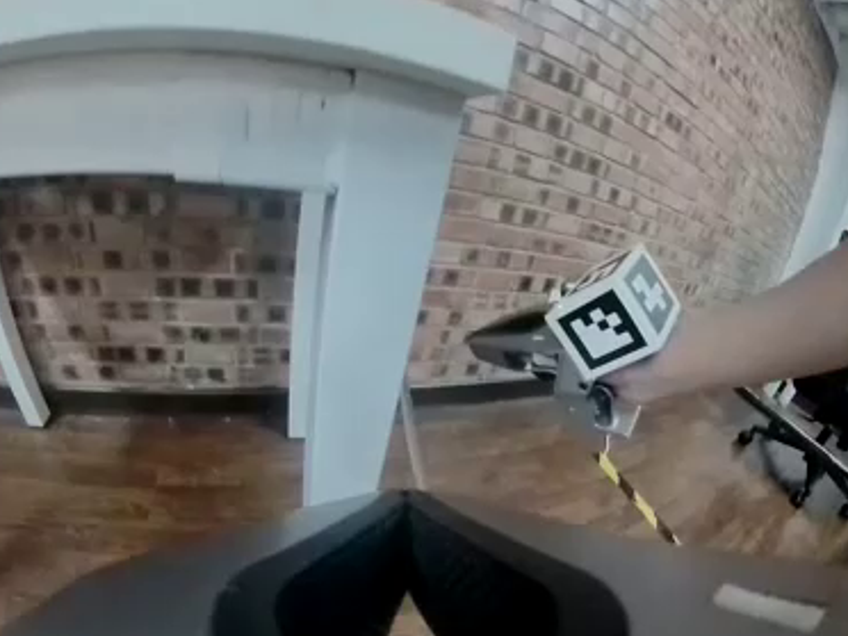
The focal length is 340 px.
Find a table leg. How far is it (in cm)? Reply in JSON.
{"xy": [395, 151], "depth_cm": 13.6}
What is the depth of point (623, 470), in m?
0.929
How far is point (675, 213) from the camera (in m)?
1.029
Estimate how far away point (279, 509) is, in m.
0.669
